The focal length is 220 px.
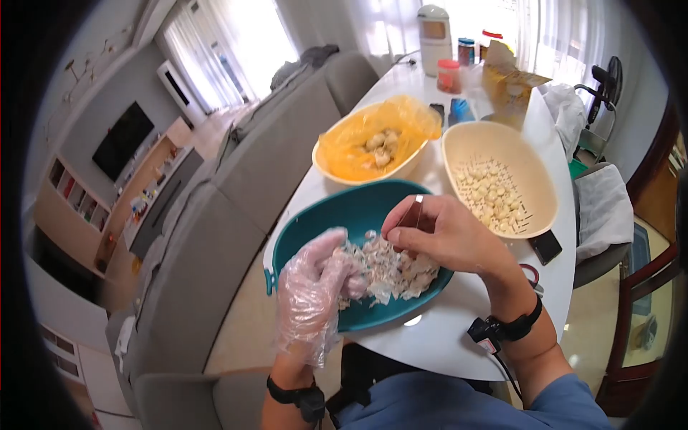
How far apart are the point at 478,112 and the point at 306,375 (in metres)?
0.70

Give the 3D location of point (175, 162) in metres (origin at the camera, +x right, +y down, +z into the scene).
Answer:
(-1.905, -0.592, 1.691)

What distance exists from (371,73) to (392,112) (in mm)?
938

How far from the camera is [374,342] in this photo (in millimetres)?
358

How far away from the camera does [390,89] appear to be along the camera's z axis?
0.79m

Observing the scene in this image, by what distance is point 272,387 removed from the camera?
0.721ft

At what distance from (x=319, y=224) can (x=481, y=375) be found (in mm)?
436

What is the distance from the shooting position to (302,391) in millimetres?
221

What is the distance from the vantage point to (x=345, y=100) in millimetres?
988

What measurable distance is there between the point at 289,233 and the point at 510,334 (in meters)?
0.42

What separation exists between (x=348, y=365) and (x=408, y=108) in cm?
70.3

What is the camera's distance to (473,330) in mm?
250

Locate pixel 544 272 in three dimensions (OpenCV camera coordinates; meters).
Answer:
(0.391, 0.113, 0.329)

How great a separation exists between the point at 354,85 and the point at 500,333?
3.880ft

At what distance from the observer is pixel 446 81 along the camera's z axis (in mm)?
686

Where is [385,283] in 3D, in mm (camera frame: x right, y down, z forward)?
(52, 122, 400)

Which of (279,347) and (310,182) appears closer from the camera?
(279,347)

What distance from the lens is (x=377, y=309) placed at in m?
0.38

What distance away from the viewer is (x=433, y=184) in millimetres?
513
